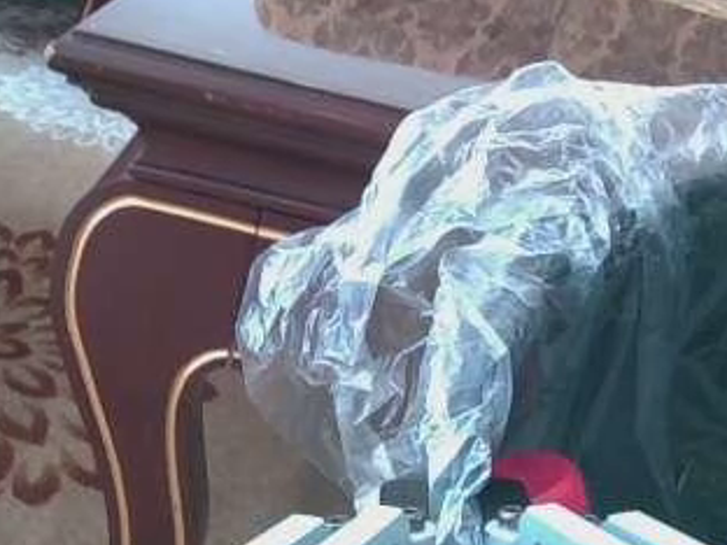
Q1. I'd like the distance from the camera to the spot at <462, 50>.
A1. roughly 26.3 inches

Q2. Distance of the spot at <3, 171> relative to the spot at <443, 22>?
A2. roughly 37.1 inches

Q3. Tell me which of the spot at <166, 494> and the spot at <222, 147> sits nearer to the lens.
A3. the spot at <222, 147>

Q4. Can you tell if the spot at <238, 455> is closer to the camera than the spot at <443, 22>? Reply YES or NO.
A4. NO

